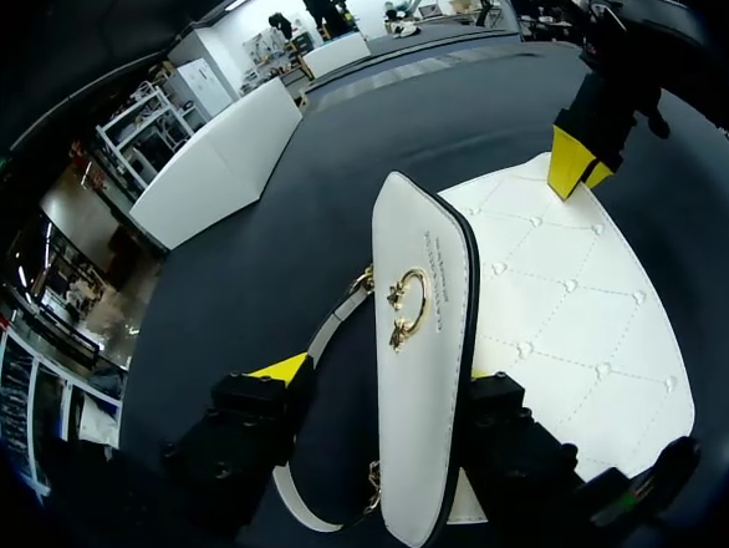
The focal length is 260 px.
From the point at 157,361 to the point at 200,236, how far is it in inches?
10.38

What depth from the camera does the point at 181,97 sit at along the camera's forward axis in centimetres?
278.1

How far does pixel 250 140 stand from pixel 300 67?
5.119 metres

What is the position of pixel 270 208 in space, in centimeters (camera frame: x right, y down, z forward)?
(-14.4, -9.9, 37.6)

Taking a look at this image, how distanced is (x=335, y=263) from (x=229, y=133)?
306 mm

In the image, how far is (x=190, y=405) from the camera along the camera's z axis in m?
0.223

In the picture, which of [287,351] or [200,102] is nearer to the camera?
[287,351]

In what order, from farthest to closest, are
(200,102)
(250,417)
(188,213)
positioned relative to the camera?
(200,102) > (188,213) > (250,417)

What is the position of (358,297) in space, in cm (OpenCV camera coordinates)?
(-0.5, 1.9, 21.3)

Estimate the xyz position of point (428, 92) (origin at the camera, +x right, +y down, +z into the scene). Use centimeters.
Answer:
(12.7, -35.8, 42.2)

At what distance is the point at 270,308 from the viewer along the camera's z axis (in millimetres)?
255

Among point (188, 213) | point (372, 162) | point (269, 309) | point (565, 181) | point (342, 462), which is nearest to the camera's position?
point (565, 181)

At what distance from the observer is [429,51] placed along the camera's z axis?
77.8cm

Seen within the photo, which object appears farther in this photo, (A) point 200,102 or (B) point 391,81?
(A) point 200,102

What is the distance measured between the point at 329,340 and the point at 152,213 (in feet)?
1.618

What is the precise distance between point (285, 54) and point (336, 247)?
5.493 meters

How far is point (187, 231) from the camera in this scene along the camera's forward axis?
1.485ft

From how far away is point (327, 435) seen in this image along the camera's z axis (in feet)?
0.530

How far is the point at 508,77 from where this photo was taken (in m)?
0.363

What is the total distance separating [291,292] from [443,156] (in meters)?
0.231

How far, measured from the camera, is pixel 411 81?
0.503 metres

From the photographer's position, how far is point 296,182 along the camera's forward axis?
389mm

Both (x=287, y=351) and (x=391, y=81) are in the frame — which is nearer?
(x=287, y=351)
